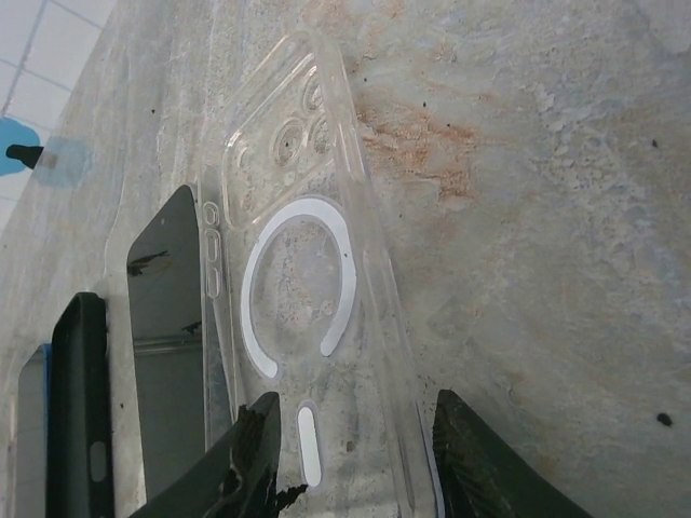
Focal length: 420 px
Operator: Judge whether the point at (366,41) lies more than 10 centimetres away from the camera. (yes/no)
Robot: Yes.
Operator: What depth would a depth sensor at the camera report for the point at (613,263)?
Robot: 8.0 centimetres.
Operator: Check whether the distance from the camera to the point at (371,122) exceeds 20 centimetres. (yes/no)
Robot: No.
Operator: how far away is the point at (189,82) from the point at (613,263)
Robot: 21.3 centimetres.
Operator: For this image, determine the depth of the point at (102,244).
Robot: 27.1 centimetres.
